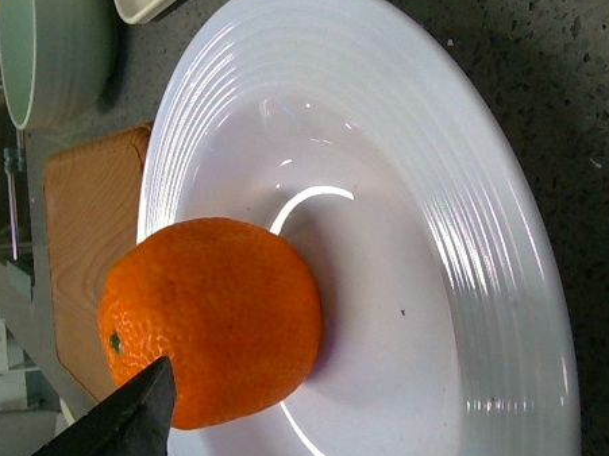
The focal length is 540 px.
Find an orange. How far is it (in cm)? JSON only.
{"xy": [212, 327], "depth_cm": 15.8}
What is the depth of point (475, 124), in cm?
10.4
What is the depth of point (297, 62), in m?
0.149
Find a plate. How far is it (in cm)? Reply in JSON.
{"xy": [448, 231], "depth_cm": 11.5}
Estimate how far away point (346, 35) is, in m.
0.130
